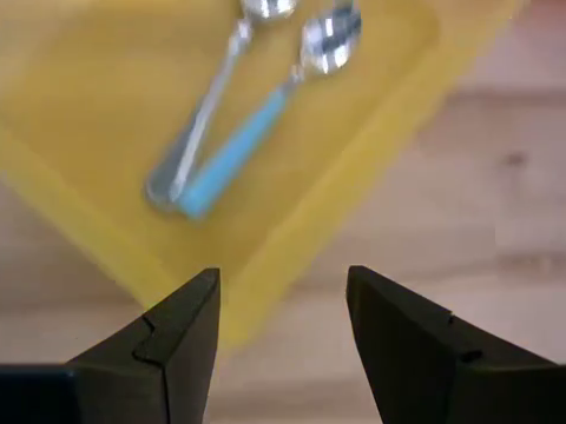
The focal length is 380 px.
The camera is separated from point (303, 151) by 0.23m.
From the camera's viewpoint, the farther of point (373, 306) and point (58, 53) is point (58, 53).
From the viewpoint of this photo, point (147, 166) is 0.21m away.
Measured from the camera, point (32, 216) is 0.19m away.
